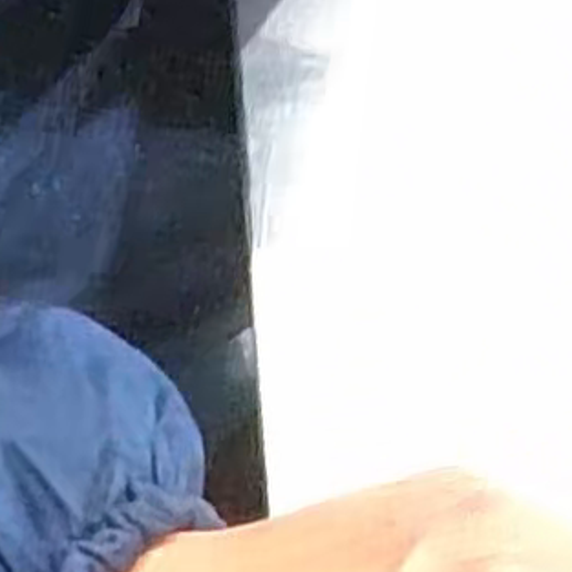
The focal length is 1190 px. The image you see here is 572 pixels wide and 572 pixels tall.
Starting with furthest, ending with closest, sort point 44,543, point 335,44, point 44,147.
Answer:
point 44,147, point 335,44, point 44,543

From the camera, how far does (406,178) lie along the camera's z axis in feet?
1.317

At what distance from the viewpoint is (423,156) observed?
1.320 feet

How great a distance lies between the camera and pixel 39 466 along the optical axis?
0.261m

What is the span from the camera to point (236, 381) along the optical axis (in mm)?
608

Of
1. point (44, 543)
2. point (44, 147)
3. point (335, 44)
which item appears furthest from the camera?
point (44, 147)

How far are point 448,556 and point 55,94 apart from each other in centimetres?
32.7

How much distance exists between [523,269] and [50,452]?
17.9cm

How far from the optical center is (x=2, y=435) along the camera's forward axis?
260 mm

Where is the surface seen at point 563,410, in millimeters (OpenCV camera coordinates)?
(92, 41, 394)

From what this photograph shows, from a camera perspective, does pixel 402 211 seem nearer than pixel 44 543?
No

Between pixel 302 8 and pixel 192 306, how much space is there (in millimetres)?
218

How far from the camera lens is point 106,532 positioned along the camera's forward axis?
0.259 metres

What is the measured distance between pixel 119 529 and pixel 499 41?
0.231m

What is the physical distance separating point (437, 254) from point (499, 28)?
0.274ft

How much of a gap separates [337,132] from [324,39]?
0.031 m

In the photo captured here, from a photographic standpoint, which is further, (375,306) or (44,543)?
(375,306)

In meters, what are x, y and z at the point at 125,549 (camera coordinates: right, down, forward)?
(-0.034, 0.056, 0.259)

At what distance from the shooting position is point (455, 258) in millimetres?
402

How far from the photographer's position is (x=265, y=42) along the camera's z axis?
15.36 inches

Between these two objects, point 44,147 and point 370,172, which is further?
point 44,147

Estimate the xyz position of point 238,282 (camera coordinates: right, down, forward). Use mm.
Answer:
(-22, -2, 568)

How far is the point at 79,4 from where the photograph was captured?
462 mm
